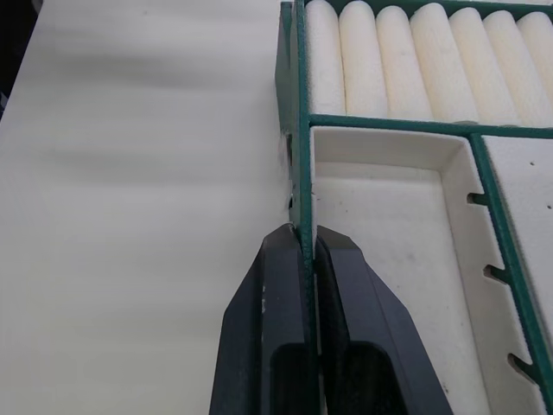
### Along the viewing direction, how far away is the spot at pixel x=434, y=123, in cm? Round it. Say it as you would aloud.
eleven centimetres

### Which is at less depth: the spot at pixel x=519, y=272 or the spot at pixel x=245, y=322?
the spot at pixel x=245, y=322

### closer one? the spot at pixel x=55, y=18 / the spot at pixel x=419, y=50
the spot at pixel x=419, y=50

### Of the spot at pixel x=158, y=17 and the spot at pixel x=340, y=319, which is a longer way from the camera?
the spot at pixel x=158, y=17

